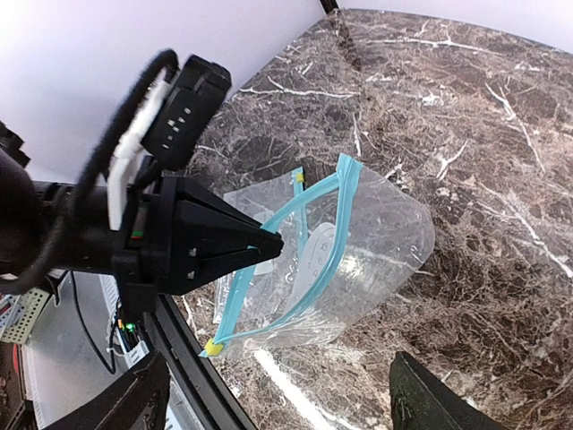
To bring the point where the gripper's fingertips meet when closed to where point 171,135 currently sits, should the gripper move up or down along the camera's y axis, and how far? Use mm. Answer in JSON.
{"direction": "up", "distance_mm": 88}

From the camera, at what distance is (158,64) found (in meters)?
0.106

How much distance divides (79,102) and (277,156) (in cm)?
40.8

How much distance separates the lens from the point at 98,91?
49.8 centimetres

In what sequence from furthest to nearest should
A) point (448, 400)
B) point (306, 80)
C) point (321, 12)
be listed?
point (321, 12) > point (306, 80) > point (448, 400)

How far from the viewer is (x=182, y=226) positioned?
15.9cm

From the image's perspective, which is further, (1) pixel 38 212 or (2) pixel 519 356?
(2) pixel 519 356

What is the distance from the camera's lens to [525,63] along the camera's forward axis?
330 millimetres

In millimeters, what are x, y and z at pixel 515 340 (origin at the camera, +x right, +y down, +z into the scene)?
(216, 114, 205)

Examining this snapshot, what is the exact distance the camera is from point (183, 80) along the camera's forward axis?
0.119 meters

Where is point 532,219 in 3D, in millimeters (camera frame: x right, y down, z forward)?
(267, 4, 246)

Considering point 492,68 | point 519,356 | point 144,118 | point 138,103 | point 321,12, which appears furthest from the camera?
point 321,12

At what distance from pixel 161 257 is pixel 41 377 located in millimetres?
675

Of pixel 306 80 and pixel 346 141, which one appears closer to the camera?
pixel 346 141

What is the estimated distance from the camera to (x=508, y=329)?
0.214 meters

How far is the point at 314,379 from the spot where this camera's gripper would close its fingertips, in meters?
0.218

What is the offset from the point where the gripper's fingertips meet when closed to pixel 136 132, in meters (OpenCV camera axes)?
(-0.064, -0.089, 0.031)

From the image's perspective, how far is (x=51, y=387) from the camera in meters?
0.448

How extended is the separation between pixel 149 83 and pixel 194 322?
34.2cm

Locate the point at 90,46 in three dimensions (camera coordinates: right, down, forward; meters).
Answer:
(-0.354, -0.320, 0.445)

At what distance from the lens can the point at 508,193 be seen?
0.893ft

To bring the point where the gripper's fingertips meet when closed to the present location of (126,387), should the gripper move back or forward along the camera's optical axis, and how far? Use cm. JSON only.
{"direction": "back", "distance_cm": 2.6}

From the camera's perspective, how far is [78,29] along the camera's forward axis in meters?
0.413

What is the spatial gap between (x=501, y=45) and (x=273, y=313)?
555 millimetres

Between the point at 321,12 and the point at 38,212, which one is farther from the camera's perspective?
the point at 321,12

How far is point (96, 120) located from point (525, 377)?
752mm

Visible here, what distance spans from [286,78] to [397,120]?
270 mm
